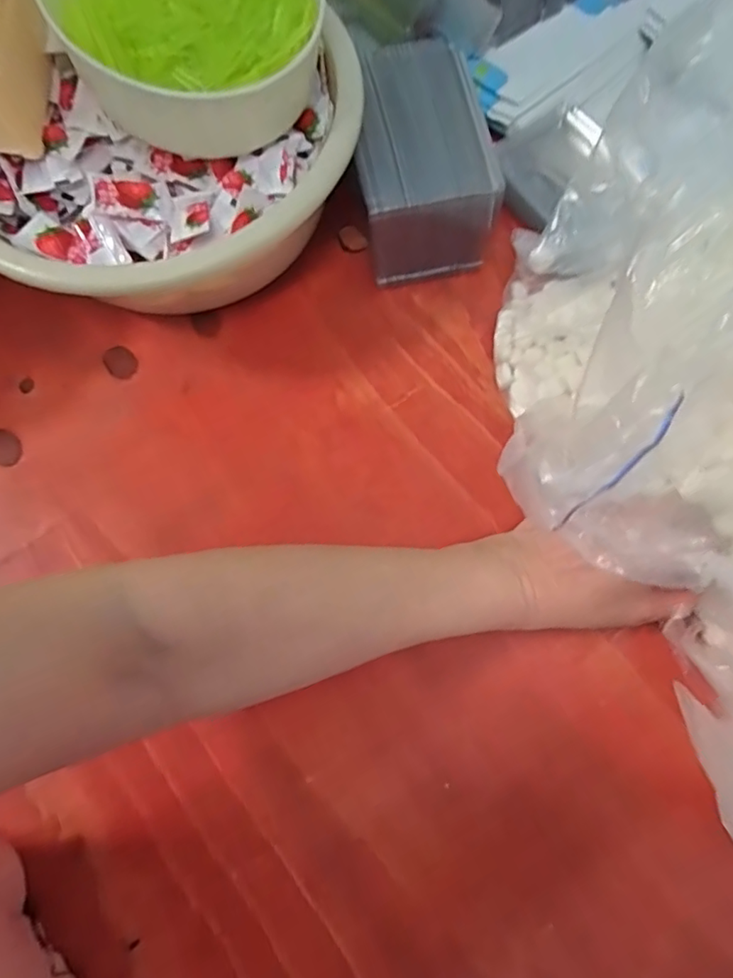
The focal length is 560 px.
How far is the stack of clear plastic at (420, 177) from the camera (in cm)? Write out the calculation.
Edges: (405, 42), (446, 273)
True size ≈ 17.4 cm
Size in the image = sqrt((446 - 405)^2 + (273 - 42)^2) = 235 px
Depth = focal length * true size / size in the image = 560 * 17.4 / 235 = 41.5 cm
